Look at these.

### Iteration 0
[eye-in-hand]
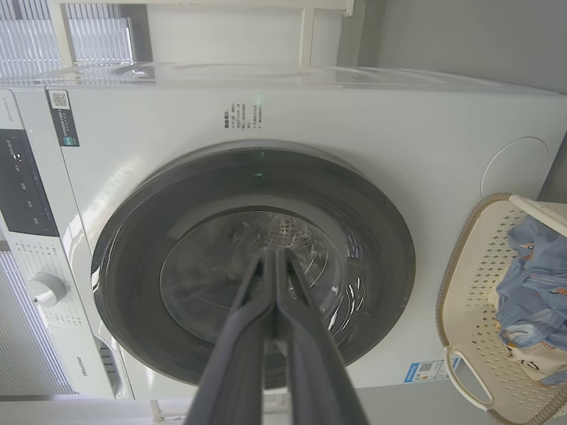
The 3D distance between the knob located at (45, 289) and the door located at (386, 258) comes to 51.7 centimeters.
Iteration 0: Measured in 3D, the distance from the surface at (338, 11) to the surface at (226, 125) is 104.6 centimeters.
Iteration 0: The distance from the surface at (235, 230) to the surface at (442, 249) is 33.7 centimeters.

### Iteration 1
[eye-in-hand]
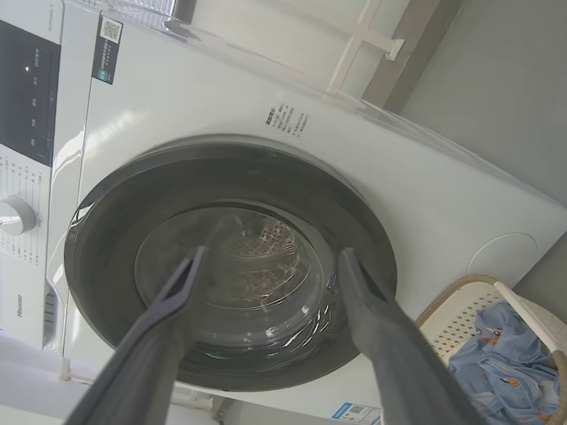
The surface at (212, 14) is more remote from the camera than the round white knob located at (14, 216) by 75.1 centimeters.
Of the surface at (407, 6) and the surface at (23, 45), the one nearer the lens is the surface at (23, 45).
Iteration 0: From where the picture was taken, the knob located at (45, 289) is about 47.1 centimeters away.
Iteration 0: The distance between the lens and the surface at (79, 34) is 116.4 centimeters.

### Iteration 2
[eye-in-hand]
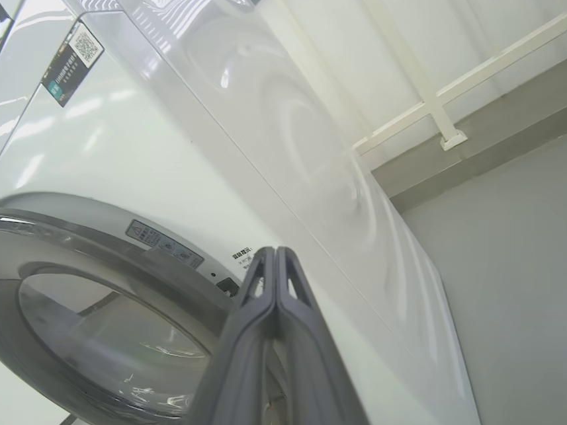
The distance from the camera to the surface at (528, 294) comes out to 62.3 centimeters.
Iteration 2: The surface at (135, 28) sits 24.0 centimeters from the camera.
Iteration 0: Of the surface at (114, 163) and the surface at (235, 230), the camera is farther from the surface at (235, 230).

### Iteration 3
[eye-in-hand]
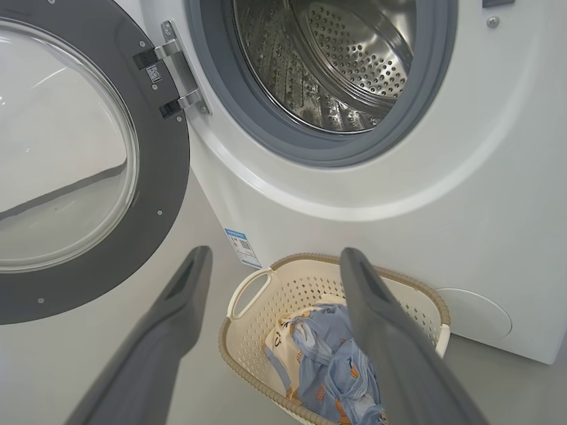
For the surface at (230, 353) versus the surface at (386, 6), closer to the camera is the surface at (230, 353).
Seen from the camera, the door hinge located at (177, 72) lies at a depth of 48.7 centimeters.
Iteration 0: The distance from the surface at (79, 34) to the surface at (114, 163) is 109.2 centimeters.
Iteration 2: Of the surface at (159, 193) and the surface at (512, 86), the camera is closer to the surface at (159, 193).
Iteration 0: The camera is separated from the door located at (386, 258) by 48.1 centimeters.
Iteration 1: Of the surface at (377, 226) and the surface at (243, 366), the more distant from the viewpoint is the surface at (243, 366).
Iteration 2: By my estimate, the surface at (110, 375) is 49.3 centimeters from the camera.
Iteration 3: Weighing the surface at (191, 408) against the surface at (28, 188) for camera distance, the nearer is the surface at (28, 188).
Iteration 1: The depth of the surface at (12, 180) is 42.5 centimeters.
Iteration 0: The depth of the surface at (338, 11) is 121.2 centimeters.
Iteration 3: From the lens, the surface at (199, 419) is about 51.7 centimeters away.
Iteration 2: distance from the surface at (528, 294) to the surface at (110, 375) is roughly 76.1 centimeters
